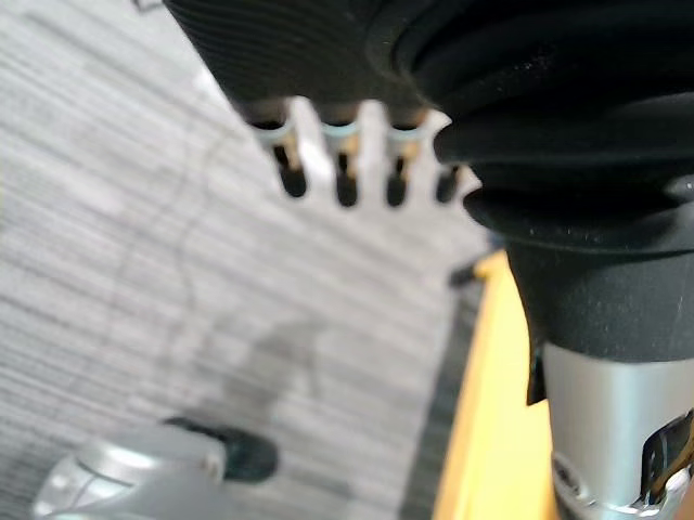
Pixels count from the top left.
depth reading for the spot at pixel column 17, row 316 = 44 cm
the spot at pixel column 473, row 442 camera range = 46 cm
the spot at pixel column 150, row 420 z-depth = 47 cm
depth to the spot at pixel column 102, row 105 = 56 cm
